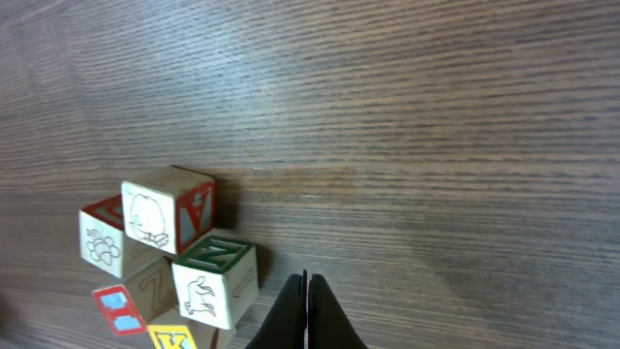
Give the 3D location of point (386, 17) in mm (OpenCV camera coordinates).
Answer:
(29, -57, 113)

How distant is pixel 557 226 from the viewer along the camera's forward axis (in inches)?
4.45

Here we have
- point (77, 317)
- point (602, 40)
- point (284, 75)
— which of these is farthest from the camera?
point (77, 317)

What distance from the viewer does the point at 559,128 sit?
4.12 inches

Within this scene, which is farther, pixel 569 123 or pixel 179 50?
pixel 179 50

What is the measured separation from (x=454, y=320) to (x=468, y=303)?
1.1 cm

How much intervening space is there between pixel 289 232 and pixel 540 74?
0.117 metres

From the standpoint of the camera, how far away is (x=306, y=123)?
13.5 cm

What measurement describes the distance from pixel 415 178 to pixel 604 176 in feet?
0.198

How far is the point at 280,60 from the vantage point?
131 mm

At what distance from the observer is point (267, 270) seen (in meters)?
0.165

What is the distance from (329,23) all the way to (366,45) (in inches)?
0.66

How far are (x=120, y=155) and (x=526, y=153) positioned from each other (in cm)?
19.6

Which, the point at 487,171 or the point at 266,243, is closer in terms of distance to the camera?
the point at 487,171

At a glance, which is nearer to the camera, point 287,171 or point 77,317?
point 287,171

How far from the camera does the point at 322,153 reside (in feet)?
0.447

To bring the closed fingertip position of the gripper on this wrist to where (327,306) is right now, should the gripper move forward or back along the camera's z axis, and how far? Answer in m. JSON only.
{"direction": "back", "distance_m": 0.024}

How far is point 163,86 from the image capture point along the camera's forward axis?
0.155 metres

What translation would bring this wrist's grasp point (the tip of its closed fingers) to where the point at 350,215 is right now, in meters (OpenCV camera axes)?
(0.019, -0.016, 0.045)

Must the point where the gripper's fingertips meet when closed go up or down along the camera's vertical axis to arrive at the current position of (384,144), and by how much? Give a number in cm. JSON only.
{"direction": "up", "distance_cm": 4.6}

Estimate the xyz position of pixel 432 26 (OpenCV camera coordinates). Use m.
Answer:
(0.044, -0.051, 0.109)

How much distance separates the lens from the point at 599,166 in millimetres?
104

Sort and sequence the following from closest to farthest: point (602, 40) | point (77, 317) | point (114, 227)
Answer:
point (602, 40), point (114, 227), point (77, 317)

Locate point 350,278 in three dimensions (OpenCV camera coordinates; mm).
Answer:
(21, 50, 149)

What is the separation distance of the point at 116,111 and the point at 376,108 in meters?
0.139

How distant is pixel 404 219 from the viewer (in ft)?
0.433

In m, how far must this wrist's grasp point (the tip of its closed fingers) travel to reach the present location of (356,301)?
0.067
